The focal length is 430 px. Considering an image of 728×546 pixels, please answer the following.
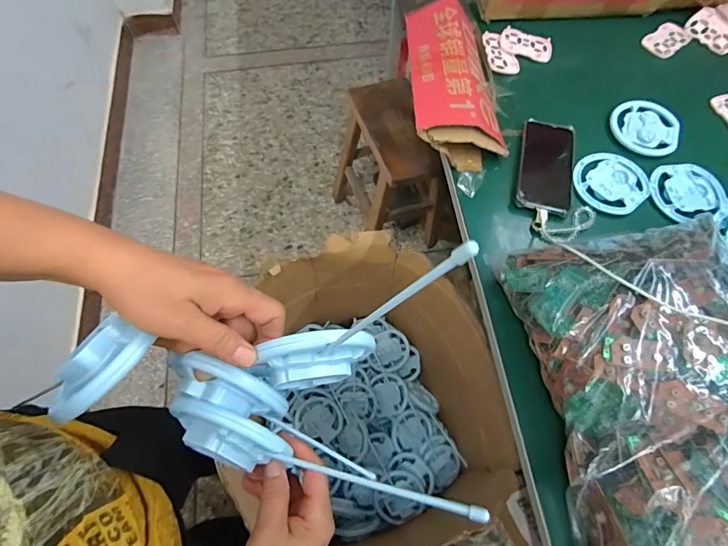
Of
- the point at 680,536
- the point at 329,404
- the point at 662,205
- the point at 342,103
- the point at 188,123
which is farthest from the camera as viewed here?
the point at 342,103

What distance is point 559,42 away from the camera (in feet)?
2.571

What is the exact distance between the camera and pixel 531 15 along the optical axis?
0.785m

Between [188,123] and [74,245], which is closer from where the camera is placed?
[74,245]

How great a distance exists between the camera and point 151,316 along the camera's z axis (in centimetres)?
26.9

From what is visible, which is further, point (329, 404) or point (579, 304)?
point (329, 404)

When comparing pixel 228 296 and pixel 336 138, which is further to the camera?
pixel 336 138

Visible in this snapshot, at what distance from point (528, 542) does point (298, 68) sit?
1814 mm

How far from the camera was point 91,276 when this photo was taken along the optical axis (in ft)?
0.856

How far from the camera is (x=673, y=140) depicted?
0.669 meters

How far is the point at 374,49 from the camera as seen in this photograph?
1882 millimetres

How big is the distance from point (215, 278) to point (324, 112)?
5.396 ft

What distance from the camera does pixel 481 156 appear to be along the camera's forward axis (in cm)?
62.9

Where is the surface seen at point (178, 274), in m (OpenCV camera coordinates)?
(-0.118, 0.001, 0.275)

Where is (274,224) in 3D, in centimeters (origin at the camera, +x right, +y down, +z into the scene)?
(-30.2, -16.5, 146.5)

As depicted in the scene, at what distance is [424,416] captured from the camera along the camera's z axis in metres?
1.035

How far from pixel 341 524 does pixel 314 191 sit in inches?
42.52

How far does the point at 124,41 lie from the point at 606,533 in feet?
6.732

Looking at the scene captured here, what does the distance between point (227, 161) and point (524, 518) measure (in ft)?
4.657

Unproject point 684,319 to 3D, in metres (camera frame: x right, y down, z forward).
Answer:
(0.322, 0.047, 0.434)

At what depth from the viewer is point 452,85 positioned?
0.624 metres

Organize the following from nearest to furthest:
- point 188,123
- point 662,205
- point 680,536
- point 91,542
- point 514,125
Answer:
1. point 91,542
2. point 680,536
3. point 662,205
4. point 514,125
5. point 188,123

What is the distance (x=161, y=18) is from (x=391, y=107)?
1204 mm
